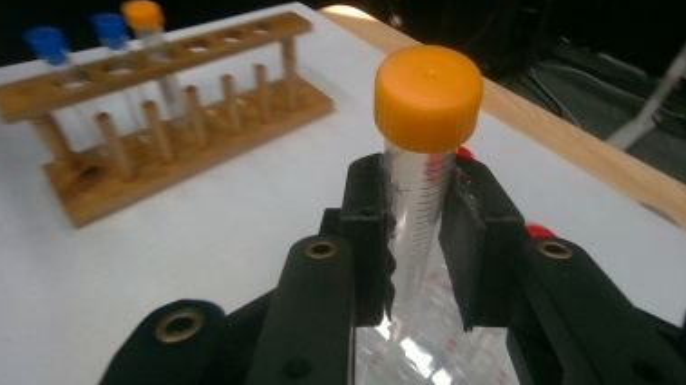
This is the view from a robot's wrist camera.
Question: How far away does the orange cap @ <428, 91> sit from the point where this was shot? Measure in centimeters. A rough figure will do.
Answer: 6 cm or so.

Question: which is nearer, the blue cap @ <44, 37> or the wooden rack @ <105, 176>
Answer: The blue cap is the nearer one.

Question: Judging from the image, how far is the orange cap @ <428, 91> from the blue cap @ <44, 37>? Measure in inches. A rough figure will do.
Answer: Roughly 11 in in a straight line.

